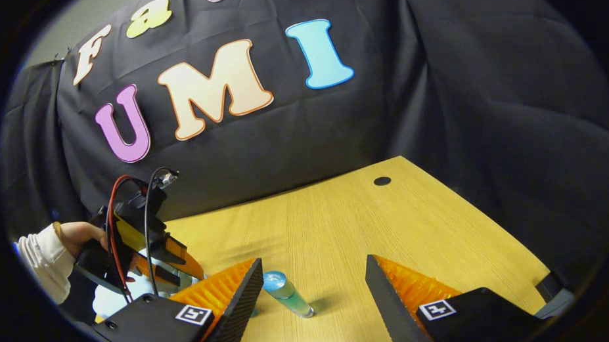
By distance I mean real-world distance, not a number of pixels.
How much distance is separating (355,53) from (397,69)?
0.607ft

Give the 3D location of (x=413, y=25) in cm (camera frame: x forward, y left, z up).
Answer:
(60.1, -45.5, 70.5)

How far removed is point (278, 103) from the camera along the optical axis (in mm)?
652

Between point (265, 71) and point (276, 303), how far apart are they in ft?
2.372

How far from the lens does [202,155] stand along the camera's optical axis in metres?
0.679

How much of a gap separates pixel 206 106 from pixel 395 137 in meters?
0.701

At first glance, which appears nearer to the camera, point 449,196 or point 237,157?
point 449,196

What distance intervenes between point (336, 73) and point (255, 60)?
0.281 m

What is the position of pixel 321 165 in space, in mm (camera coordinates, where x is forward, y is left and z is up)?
(743, -60, 24)

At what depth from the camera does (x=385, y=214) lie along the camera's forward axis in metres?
0.488

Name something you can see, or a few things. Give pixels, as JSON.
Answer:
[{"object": "white sleeve", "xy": [40, 255]}, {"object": "suitcase", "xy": [112, 298]}]

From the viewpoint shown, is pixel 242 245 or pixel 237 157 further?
pixel 237 157

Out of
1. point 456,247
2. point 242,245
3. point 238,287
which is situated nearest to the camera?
point 238,287

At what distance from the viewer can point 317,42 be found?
608mm

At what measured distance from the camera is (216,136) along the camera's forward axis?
66.1cm

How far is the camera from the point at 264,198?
76.3 centimetres

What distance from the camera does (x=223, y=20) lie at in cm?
54.0

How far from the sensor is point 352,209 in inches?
21.87
